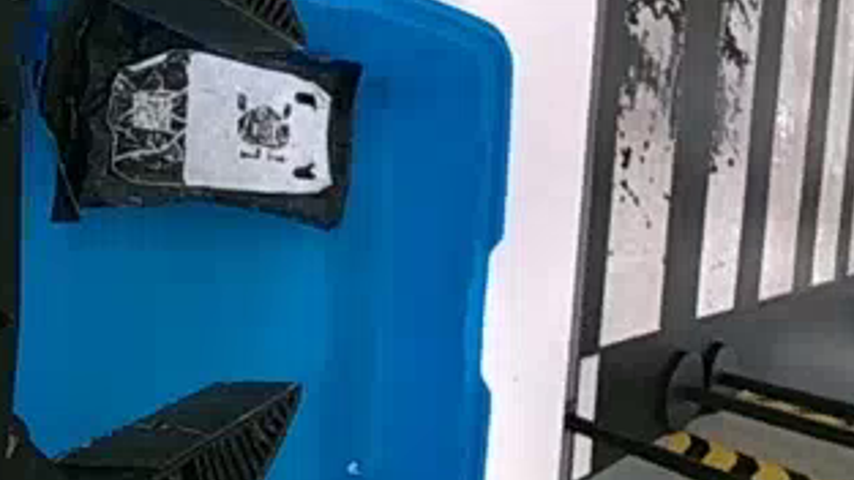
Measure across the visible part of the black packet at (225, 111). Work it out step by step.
Actual size ≈ 13.0 cm
Edge pixels: (44, 108), (352, 114)
Size in the image = √((352 - 44)² + (114 - 108)²) = 308 px
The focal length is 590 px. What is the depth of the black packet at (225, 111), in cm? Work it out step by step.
Depth = focal length × actual size / size in the image = 590 × 13.0 / 308 = 24.9 cm
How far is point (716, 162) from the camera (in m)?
2.515
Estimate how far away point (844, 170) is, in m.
4.083
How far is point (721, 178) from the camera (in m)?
2.564
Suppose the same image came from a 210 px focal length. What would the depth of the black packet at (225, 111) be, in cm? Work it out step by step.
Depth = focal length × actual size / size in the image = 210 × 13.0 / 308 = 8.9 cm
